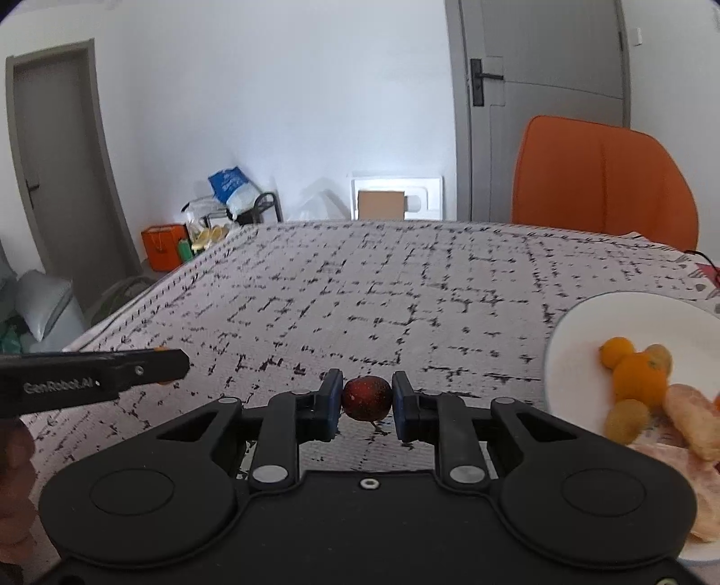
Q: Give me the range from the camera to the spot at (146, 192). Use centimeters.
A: 206.3 centimeters
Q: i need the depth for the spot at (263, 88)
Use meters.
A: 1.510 meters
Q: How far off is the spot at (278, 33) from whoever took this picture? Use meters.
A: 1.309 meters
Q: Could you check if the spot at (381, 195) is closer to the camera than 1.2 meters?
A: no
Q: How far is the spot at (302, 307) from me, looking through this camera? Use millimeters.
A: 291 millimeters
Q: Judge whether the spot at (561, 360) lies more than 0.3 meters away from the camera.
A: no
